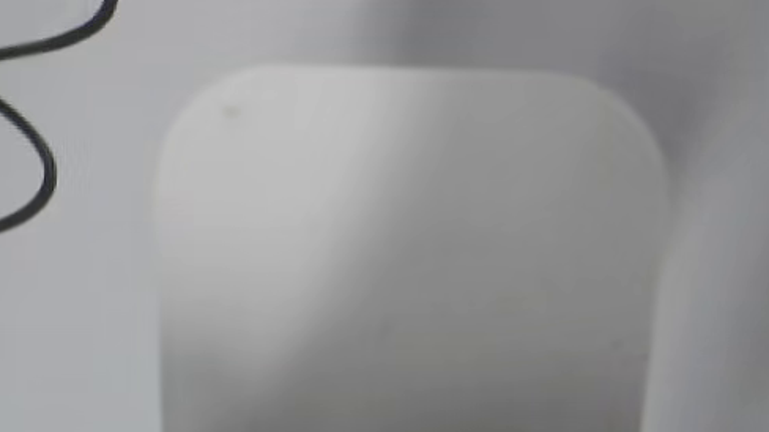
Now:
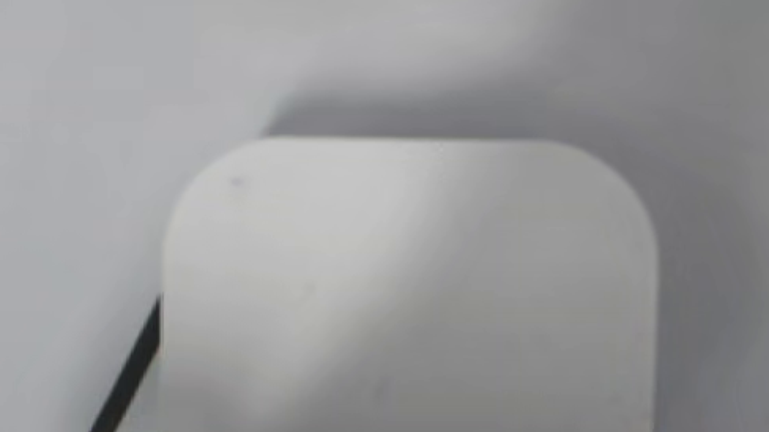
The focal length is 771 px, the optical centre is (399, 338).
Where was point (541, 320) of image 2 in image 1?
out of view
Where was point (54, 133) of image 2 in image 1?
out of view
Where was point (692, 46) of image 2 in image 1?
out of view
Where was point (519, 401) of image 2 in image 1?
out of view
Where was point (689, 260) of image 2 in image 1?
out of view
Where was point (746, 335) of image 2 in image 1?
out of view
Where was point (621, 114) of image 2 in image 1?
out of view
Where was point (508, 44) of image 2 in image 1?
out of view
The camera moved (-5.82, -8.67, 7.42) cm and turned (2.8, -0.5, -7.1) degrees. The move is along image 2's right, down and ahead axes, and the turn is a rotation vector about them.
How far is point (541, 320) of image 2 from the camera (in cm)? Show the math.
In image 1: out of view, so can't triangulate
Depth ≈ 9.5 cm
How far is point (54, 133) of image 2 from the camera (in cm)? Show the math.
In image 1: out of view, so can't triangulate
Depth ≈ 13.2 cm
